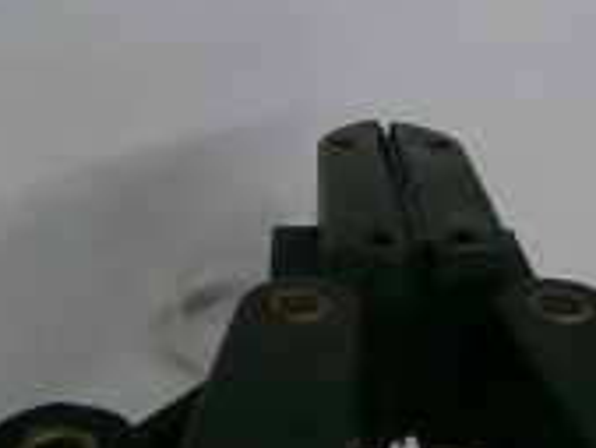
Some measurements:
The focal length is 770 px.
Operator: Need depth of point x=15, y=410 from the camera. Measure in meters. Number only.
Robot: 0.113
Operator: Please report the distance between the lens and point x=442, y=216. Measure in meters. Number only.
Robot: 0.089
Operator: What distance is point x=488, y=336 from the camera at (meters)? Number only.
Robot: 0.079
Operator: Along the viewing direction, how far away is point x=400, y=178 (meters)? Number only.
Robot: 0.104
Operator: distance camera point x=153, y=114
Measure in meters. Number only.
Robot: 0.131
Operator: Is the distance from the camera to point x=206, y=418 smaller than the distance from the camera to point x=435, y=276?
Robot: Yes
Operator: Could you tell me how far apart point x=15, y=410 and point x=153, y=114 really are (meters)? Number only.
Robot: 0.052
